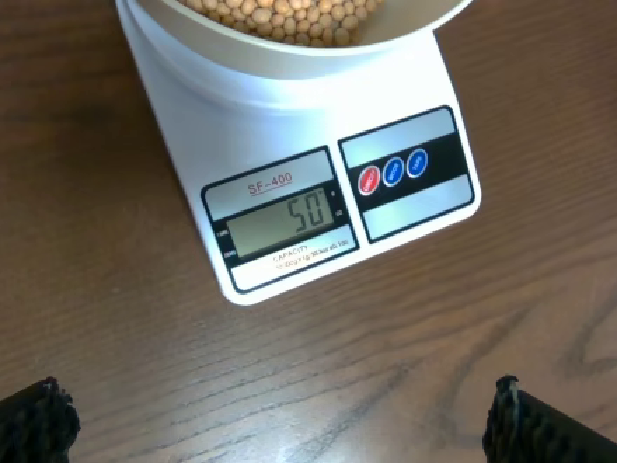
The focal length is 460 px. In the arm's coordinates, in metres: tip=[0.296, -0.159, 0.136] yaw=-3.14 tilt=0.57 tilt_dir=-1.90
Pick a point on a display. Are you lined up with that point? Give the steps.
Display: at (295, 216)
Going straight down, the gripper lands at: (224, 339)
Gap right in the image ≈ 0.031 m
Gap up in the image ≈ 0.061 m
Image right, in the arm's axes = (cos(yaw), sin(yaw)) = (cos(-3.14), sin(-3.14)) = (-1.000, -0.002)
Image up, in the arm's axes = (-sin(yaw), cos(yaw)) = (0.002, -1.000)
Move = gap right × image right + gap up × image up = 0.031 × (-1.000, -0.002) + 0.061 × (0.002, -1.000) = (-0.031, -0.061) m
New position = tip + move = (0.296, -0.159) + (-0.031, -0.061) = (0.265, -0.220) m
Distance to move = √((-0.031)² + (-0.061)²) = 0.068 m
Lined up (within 0.02 m)? 0.068 ≥ 0.02, so no
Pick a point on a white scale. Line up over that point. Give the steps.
White scale: at (326, 169)
Going straight down, the gripper lands at: (224, 339)
Gap right in the image ≈ 0.046 m
Gap up in the image ≈ 0.086 m
Image right, in the arm's axes = (cos(yaw), sin(yaw)) = (cos(-3.14), sin(-3.14)) = (-1.000, -0.002)
Image up, in the arm's axes = (-sin(yaw), cos(yaw)) = (0.002, -1.000)
Move = gap right × image right + gap up × image up = 0.046 × (-1.000, -0.002) + 0.086 × (0.002, -1.000) = (-0.046, -0.086) m
New position = tip + move = (0.296, -0.159) + (-0.046, -0.086) = (0.250, -0.245) m
Distance to move = √((-0.046)² + (-0.086)²) = 0.098 m
Lined up to begin with (within 0.02 m)? 0.098 ≥ 0.02, so no
